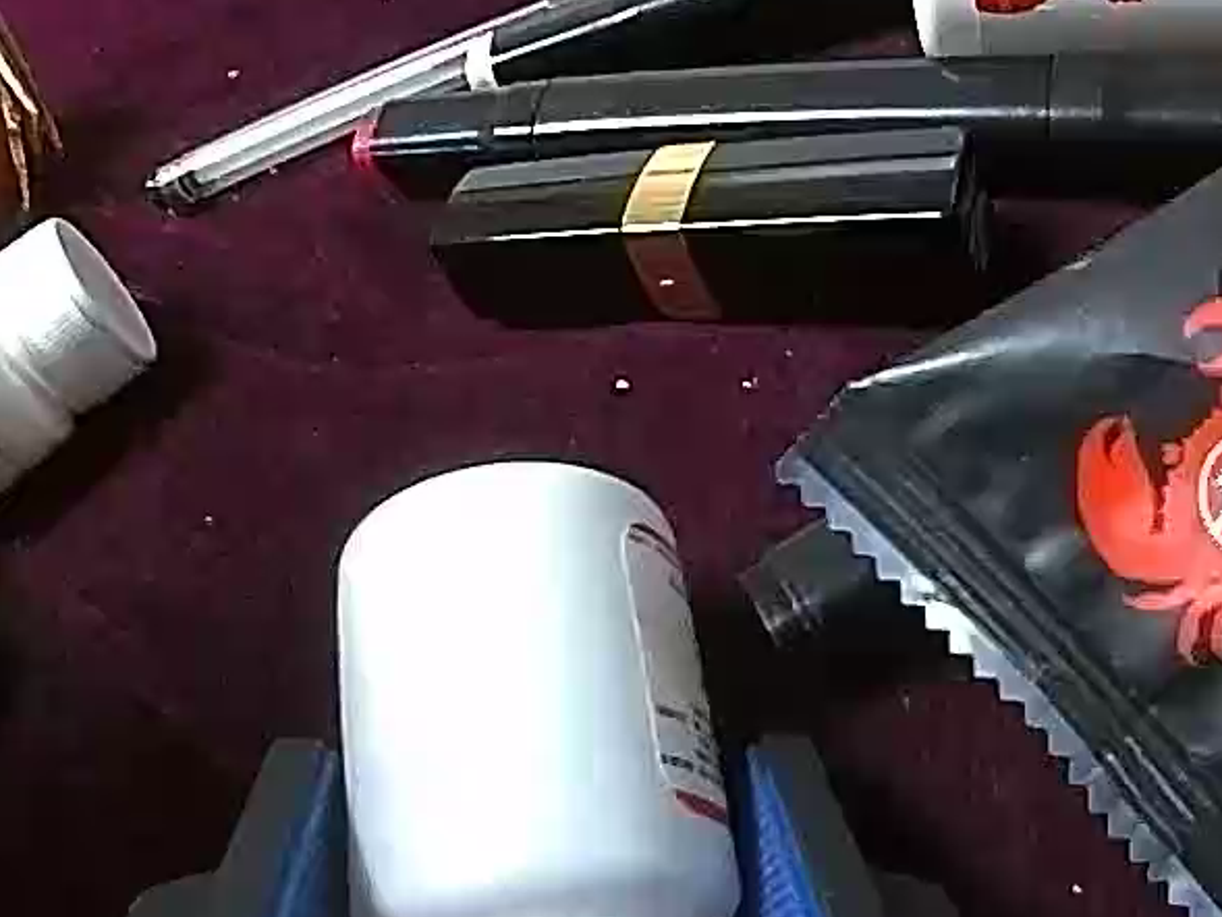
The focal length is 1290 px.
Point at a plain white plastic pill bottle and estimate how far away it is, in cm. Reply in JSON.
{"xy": [519, 752], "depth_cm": 10.3}
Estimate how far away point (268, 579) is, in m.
0.176
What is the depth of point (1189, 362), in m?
0.098
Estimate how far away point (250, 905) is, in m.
0.089
